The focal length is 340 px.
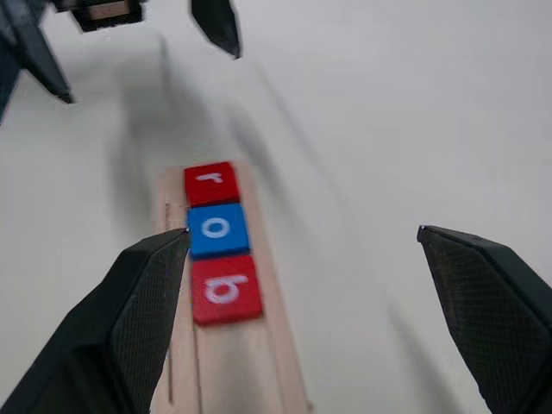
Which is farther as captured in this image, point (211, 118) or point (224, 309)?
point (211, 118)

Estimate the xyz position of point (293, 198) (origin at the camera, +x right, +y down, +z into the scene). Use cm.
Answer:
(1.3, -0.5, 20.8)

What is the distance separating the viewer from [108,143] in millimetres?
239

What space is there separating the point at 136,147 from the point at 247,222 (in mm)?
106

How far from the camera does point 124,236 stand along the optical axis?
0.617 feet

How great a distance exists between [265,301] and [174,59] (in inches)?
9.61

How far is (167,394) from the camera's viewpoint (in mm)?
135

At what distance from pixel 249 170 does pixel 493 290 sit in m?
0.168

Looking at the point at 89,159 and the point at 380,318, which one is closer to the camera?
the point at 380,318

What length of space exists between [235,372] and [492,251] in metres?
0.110

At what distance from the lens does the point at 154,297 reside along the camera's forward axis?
2.93 inches

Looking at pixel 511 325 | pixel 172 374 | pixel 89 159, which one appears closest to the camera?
pixel 511 325

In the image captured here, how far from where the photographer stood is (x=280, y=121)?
256mm

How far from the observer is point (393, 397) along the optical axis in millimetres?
140

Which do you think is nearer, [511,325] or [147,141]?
[511,325]

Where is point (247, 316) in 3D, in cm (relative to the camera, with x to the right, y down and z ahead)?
(-1.1, 5.0, 15.4)

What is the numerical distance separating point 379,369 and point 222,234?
0.095 metres

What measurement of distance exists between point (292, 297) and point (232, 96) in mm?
179

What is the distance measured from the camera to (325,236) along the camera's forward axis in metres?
0.190

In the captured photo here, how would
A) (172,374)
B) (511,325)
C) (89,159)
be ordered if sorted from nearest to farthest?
(511,325) → (172,374) → (89,159)

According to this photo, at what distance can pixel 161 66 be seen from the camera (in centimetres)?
29.8

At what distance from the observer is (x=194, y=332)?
0.494 ft

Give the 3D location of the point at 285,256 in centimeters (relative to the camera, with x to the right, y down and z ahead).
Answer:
(0.7, 2.6, 18.0)
